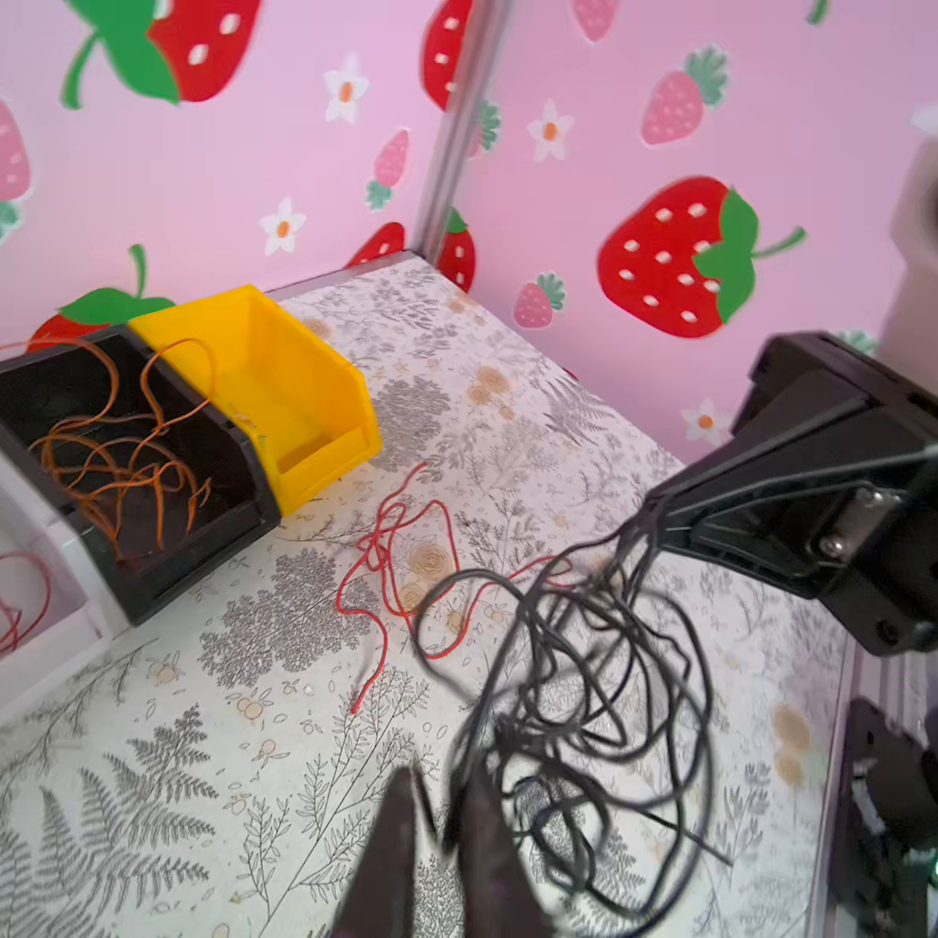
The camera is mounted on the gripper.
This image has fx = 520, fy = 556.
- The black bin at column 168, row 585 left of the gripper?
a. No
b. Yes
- b
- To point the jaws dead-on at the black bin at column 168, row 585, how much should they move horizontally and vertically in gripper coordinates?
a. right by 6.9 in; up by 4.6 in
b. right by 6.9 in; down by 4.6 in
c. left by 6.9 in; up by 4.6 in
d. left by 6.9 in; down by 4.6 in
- d
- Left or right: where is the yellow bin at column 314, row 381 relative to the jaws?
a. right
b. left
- b
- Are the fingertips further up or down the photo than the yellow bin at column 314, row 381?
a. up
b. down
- b
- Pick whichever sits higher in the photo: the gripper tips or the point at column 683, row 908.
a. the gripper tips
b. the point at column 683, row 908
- a
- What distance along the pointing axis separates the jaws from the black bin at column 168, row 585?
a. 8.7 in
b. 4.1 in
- a
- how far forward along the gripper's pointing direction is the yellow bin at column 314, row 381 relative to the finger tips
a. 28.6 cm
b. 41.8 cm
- b
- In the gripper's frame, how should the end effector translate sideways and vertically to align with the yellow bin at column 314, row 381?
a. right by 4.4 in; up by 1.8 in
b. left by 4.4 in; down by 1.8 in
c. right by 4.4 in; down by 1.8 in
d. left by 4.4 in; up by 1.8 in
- b
